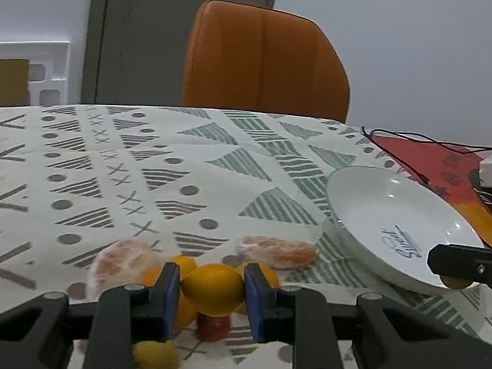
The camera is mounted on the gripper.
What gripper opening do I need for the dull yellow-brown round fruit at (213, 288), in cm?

Approx. 2 centimetres

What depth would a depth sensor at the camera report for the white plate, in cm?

Approx. 40 centimetres

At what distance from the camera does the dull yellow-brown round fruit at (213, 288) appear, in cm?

Approx. 13 centimetres

